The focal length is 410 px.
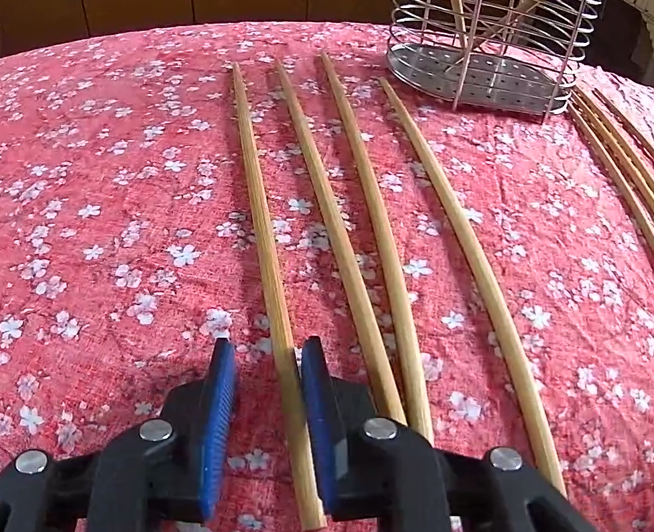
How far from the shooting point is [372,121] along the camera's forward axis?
0.729 feet

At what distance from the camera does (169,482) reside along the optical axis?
6.4cm

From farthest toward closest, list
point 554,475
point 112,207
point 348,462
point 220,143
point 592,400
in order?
point 220,143 → point 112,207 → point 592,400 → point 554,475 → point 348,462

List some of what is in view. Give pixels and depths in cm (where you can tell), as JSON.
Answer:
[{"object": "wire holder", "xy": [566, 13]}, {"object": "tablecloth", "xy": [37, 215], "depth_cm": 15.6}]

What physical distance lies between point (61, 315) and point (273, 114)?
154mm

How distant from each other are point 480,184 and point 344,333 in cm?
11.2

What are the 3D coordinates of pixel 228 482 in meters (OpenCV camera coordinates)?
(-0.026, 0.061, 0.103)

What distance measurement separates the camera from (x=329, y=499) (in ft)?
0.22

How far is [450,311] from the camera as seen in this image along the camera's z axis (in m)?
0.15

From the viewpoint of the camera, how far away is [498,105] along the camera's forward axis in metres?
0.24

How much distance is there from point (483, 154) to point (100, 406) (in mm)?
217

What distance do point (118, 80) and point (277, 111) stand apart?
122 millimetres

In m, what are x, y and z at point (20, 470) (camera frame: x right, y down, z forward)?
(-0.055, 0.039, 0.054)

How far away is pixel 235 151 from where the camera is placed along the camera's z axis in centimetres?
19.4

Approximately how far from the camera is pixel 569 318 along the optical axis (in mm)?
151

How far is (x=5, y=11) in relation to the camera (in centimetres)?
89.2

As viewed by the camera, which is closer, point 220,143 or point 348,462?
point 348,462

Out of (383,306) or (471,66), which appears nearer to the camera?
(383,306)
